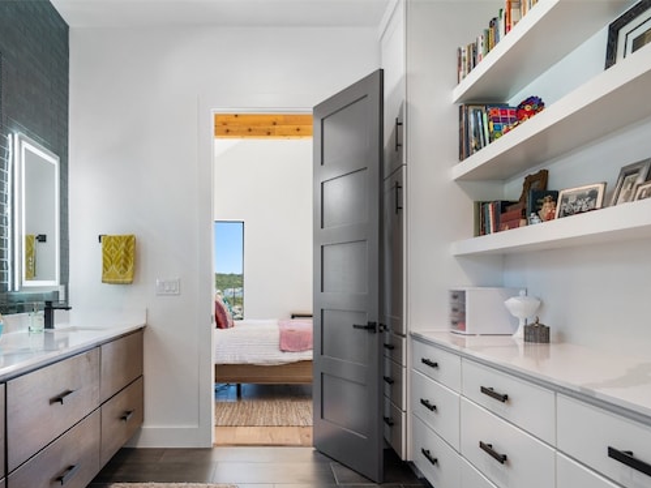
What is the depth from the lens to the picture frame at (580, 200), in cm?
170.0
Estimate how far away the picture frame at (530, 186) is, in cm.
203.9
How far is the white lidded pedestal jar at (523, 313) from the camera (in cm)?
201.8
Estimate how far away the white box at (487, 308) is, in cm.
218.9
